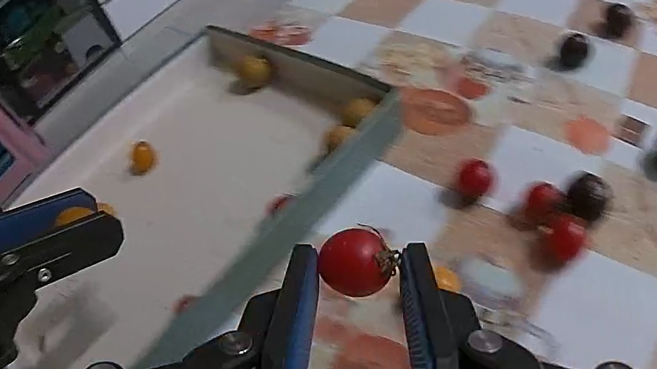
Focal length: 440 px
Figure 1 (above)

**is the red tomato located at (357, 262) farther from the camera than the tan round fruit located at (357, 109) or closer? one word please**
Closer

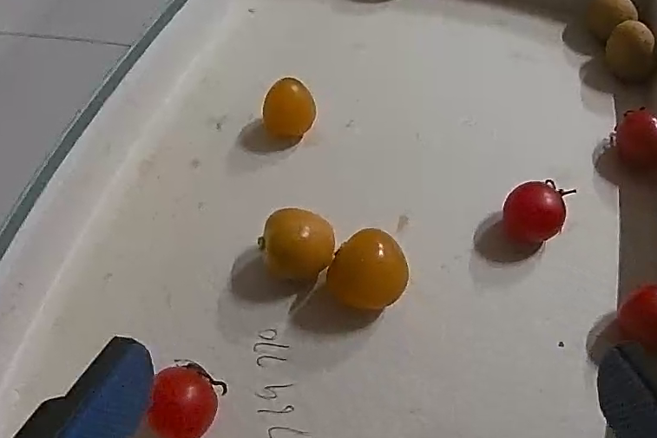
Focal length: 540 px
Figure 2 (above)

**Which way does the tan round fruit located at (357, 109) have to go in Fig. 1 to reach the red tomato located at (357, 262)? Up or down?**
Down

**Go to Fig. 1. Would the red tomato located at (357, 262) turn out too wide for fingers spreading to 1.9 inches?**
No

